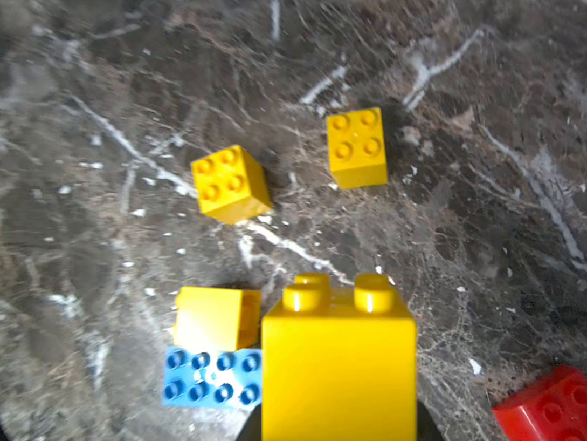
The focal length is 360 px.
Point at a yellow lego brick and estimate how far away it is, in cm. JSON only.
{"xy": [339, 336], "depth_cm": 7.4}
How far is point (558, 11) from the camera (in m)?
0.238
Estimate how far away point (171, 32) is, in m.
0.290
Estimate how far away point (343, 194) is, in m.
0.242
